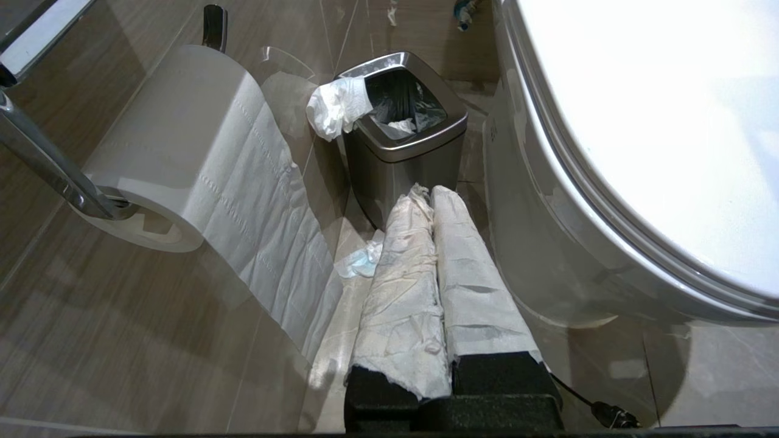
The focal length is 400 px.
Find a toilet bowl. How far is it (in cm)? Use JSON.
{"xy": [631, 125], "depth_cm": 39.8}
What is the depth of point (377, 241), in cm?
87.1
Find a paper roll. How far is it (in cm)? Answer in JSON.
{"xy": [190, 156], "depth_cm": 18.5}
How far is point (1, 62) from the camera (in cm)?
9.1
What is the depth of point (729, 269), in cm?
30.9
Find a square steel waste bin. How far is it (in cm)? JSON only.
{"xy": [393, 163], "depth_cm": 64.3}
